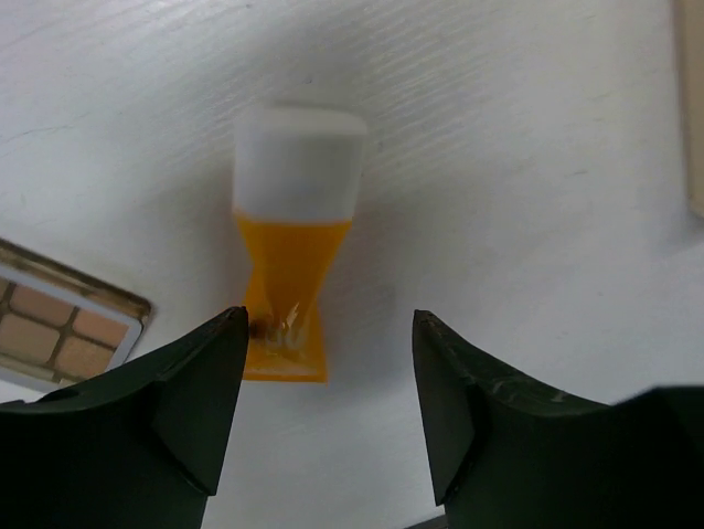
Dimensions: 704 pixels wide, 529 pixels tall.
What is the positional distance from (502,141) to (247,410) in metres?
0.156

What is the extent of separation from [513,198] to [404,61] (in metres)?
0.065

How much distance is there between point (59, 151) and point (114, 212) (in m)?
0.023

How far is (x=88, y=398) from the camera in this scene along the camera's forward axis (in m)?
0.071

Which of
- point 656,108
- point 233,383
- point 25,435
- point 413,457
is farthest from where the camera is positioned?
point 413,457

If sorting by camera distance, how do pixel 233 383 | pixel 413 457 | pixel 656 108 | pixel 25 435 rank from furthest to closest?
1. pixel 413 457
2. pixel 656 108
3. pixel 233 383
4. pixel 25 435

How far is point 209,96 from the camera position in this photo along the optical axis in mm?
128

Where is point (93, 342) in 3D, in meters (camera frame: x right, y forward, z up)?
(-0.098, 0.160, -0.030)

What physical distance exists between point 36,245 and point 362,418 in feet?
0.509

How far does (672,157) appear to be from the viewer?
162 mm

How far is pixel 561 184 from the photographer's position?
0.528ft

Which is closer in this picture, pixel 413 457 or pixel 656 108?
pixel 656 108

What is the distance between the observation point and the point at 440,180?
15.3 cm

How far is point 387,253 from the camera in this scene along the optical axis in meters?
0.165

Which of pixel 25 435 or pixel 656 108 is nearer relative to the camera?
pixel 25 435

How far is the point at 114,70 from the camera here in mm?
120

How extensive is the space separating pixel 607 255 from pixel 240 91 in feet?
0.517

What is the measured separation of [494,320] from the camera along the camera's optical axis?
7.55 inches

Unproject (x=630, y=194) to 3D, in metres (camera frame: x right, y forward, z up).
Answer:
(0.108, 0.168, 0.027)

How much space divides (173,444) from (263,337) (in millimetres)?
75

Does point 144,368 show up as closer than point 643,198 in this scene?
Yes

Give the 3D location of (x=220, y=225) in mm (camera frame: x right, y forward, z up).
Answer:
(-46, 149, 13)

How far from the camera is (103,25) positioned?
4.52 inches
